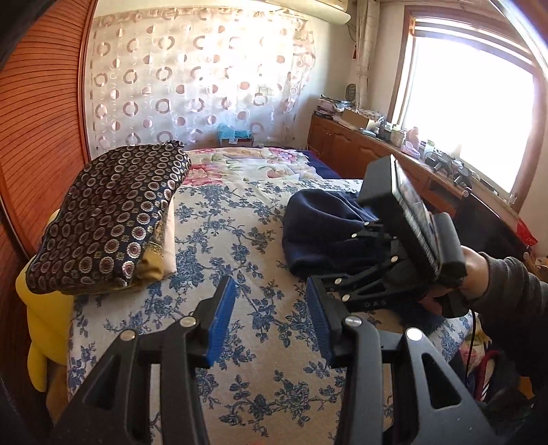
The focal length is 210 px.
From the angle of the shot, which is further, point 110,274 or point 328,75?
point 328,75

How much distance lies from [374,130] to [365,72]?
28.55 inches

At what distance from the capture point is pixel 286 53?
1.572 m

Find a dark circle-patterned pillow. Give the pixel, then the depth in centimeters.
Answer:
[112,216], 17.9 centimeters

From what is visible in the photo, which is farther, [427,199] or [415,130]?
[415,130]

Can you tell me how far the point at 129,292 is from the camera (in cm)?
19.8

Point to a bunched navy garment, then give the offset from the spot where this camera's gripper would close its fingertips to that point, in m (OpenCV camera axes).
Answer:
[321,232], offset (0.069, -0.027, 0.158)

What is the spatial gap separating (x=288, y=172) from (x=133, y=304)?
113.7 centimetres

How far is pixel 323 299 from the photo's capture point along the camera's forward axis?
91mm

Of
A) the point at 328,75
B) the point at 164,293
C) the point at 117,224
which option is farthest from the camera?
the point at 328,75

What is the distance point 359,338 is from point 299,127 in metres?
2.437

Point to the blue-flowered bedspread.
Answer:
[219,239]

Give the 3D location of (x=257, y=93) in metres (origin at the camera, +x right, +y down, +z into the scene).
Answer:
(-0.148, -1.327, 1.780)

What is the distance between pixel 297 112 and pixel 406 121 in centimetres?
116.6

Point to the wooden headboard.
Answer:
(37,130)

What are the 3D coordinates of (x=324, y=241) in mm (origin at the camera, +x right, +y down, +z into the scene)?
(72, 19, 287)

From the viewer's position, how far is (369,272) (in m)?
0.188

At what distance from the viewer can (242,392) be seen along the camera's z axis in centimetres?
14.3

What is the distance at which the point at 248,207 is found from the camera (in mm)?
372

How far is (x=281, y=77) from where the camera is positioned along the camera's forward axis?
1721 millimetres

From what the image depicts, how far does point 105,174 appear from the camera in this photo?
23.1 cm
